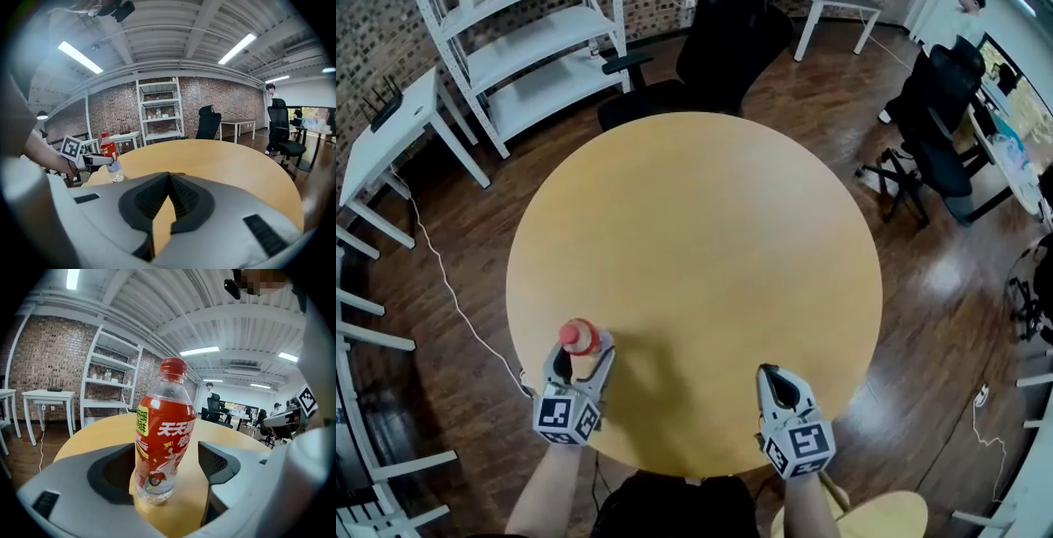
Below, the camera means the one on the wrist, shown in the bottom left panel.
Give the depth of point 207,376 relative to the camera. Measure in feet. Judging by eye, point 207,376 is 16.6 feet from the camera.
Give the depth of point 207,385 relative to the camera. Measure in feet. Judging by eye, point 207,385 is 8.2 feet from the camera.
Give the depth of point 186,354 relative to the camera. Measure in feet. Judging by eye, point 186,354 is 7.4 feet from the camera.
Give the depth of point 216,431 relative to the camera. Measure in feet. Judging by eye, point 216,431 is 1.7 feet from the camera.
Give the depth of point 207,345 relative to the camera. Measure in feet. Judging by eye, point 207,345 is 7.4 feet from the camera.
